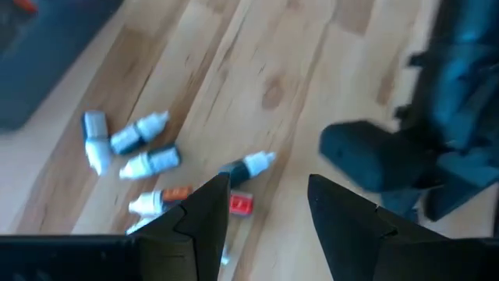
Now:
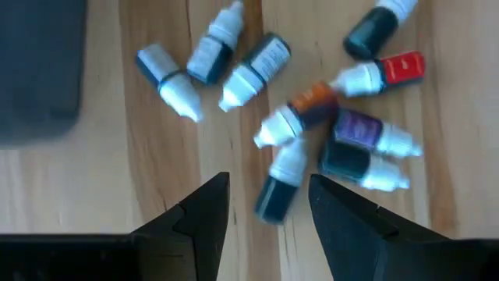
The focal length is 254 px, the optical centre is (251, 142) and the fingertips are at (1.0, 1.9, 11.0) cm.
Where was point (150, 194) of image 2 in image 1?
[37, 210]
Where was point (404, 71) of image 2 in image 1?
[238, 208]
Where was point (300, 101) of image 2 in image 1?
[168, 194]
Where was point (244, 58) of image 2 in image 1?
[150, 151]
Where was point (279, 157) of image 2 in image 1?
[138, 223]
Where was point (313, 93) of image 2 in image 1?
[179, 192]
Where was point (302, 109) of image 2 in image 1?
[167, 199]
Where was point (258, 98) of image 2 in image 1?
[148, 179]
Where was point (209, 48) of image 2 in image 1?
[130, 135]
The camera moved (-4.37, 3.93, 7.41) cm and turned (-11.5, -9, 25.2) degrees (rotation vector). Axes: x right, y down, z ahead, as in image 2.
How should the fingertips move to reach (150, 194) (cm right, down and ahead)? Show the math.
In image 1: (37, 210)
Lens distortion: small, but the parallax is too slight for a reliable depth
Depth by eye ~ 15.3 cm
Right of the camera = (x - centre x) * depth / focal length = (150 - 251) * 15.3 / 254 = -6.1 cm
Down from the camera = (y - centre y) * depth / focal length = (194 - 142) * 15.3 / 254 = 3.1 cm
From the fingertips = (right, down, depth) - fingertips = (-6.1, 3.1, 15.3) - (1.0, 1.9, 11.0) = (-7.1, 1.2, 4.3) cm
Between the fingers? no
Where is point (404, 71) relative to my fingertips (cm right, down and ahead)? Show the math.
In image 1: (238, 208)
Lens distortion: small
Without the rotation = (238, 208) rotated by (11.5, 9, -25.2) degrees = (295, 148)
Parallax in x = 295 - 404 = -109 px
Pixels from centre = 295 - 251 = 44 px
Depth = (focal length * move right - pixels from centre * move ahead) / parallax = (254 * (-4.37) - 44 * 7.41) / (-109) = (-1109.98 - 326.04) / (-109) = -1436.02 / (-109) = 13.2 cm
Right of the camera ~ 8.1 cm
Down from the camera ~ -3.8 cm
From the fingertips = (right, down, depth) - fingertips = (8.1, -3.8, 13.2) - (1.0, 1.9, 11.0) = (7.1, -5.7, 2.2) cm
Between the fingers? no
